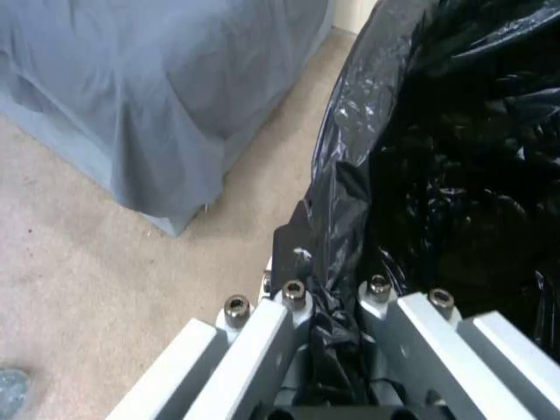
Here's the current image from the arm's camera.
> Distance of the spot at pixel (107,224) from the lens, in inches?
Maybe 23.6 in.
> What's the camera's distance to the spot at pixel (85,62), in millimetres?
Depth: 365 mm.
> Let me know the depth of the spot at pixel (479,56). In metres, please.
Around 0.161 m.
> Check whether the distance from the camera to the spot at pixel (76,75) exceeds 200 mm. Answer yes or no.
yes
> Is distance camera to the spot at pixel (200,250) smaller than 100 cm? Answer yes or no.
yes
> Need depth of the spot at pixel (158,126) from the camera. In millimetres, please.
Roughly 372 mm.
